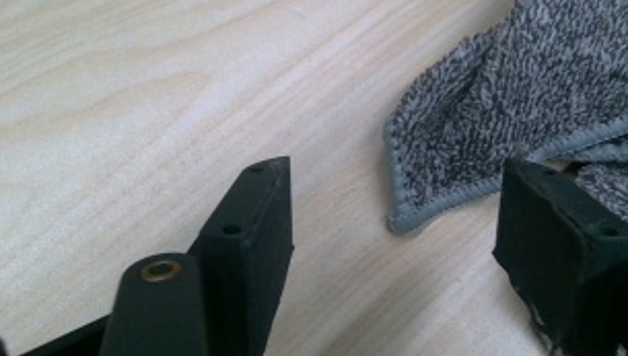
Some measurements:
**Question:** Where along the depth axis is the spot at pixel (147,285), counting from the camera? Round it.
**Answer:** The scene depth at the spot at pixel (147,285) is 7cm.

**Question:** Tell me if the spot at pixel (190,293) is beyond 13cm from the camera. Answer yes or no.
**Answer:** No

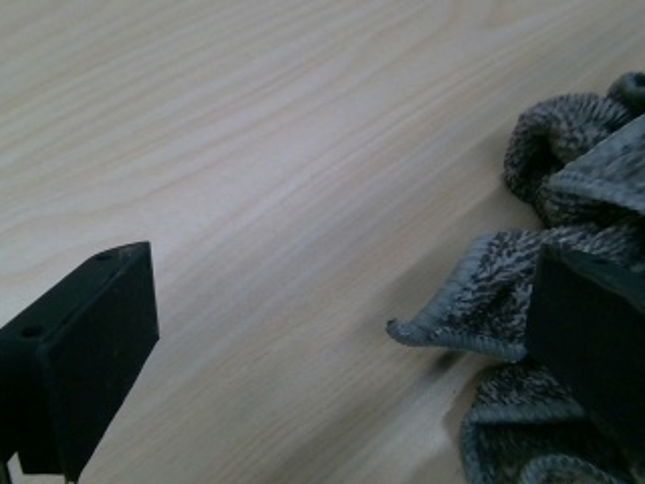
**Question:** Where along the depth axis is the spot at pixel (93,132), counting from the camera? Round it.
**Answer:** The scene depth at the spot at pixel (93,132) is 17cm.

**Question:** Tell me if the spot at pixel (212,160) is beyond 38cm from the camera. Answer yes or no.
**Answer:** No

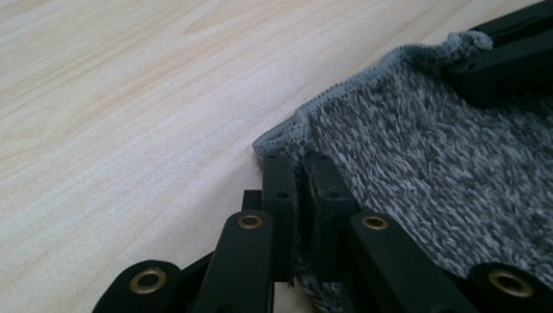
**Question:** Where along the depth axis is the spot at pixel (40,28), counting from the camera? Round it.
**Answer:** The scene depth at the spot at pixel (40,28) is 14cm.

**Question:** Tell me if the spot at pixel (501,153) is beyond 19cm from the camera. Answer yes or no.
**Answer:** No

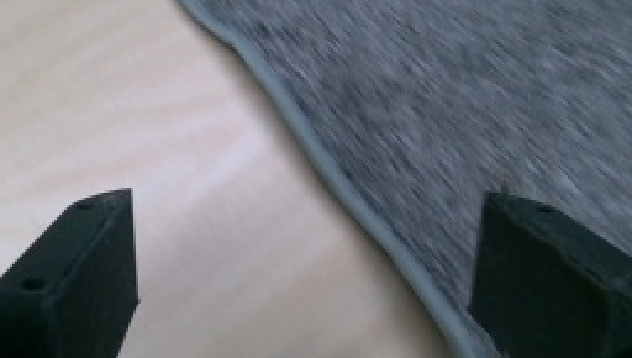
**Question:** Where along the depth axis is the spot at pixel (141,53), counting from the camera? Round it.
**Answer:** The scene depth at the spot at pixel (141,53) is 19cm.

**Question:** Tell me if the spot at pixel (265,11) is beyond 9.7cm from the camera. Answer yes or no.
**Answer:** Yes

